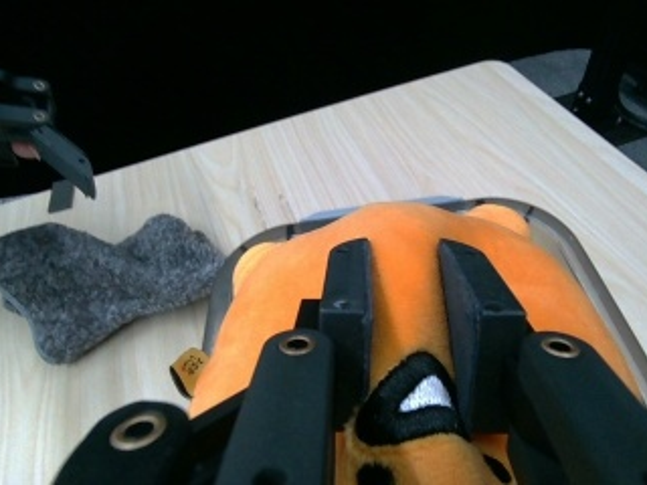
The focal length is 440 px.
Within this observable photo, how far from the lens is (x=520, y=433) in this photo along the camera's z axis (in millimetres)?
64

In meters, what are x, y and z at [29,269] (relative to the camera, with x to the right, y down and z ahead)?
(-0.204, 0.019, 0.323)

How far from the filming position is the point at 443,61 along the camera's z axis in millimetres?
1190

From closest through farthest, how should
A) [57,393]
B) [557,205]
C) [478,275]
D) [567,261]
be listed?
[478,275], [567,261], [57,393], [557,205]

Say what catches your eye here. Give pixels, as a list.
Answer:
- orange plush (265, 304)

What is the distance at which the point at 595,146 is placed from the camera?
1.335 ft

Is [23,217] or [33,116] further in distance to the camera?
[23,217]

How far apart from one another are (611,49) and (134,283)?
1.50m

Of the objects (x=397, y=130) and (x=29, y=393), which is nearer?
(x=29, y=393)

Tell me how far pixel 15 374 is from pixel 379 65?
981 millimetres

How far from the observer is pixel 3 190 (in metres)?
1.23

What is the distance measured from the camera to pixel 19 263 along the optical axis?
0.32 meters

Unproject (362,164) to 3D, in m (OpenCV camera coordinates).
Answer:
(0.040, -0.077, 0.432)

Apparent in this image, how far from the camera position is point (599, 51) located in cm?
128.6

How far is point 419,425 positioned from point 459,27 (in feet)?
4.15

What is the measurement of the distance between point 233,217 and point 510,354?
1.183ft

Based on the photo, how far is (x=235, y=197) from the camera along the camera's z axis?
42.6 cm

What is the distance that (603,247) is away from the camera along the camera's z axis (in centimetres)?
33.2
